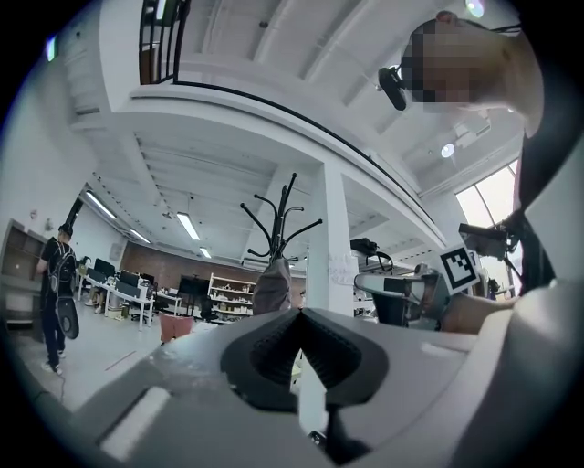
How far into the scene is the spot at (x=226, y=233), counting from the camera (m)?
Roughly 3.210m
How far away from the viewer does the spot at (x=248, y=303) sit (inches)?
Roughly 176.0in
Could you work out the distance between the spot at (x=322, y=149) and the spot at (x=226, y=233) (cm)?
Roughly 287.3cm
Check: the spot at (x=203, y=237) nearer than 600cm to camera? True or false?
True
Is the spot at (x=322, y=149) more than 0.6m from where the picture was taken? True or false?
True
